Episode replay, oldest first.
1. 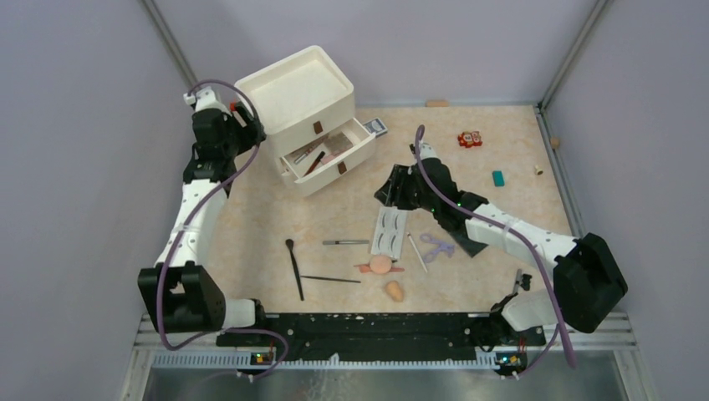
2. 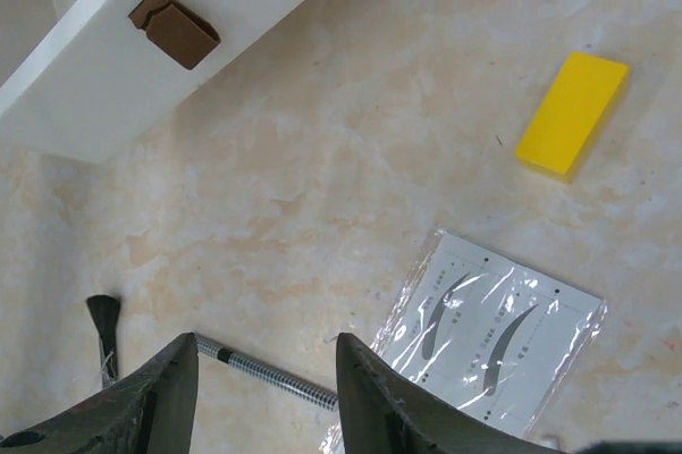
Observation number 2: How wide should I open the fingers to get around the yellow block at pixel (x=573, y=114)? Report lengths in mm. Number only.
27
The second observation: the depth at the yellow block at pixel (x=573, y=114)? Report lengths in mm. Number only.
213
